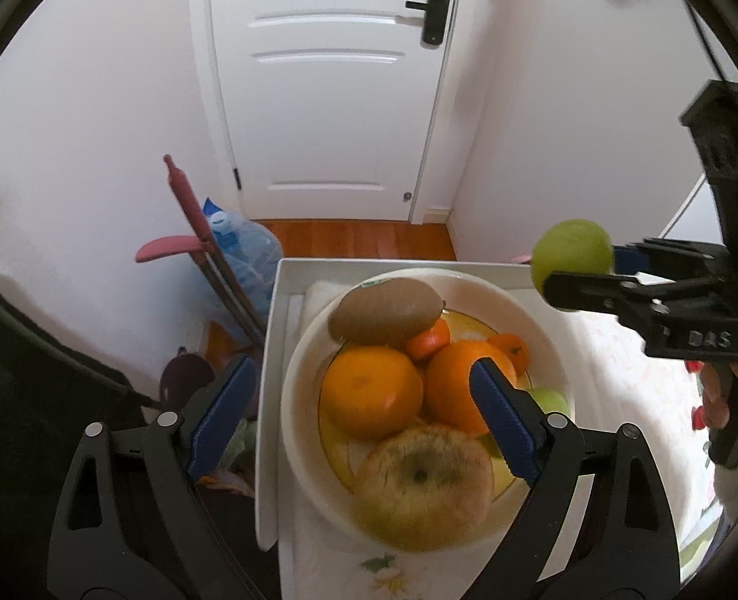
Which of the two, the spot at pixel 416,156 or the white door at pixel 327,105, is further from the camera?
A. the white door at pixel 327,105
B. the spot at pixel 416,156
B.
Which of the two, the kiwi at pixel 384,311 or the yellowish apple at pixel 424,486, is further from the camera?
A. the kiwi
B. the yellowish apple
A.
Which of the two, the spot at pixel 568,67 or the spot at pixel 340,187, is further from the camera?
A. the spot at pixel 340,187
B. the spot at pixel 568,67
A.
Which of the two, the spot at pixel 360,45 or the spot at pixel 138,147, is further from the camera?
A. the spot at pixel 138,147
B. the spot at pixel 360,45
B.
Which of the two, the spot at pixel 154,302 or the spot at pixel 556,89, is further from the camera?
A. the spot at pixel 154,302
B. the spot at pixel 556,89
A.
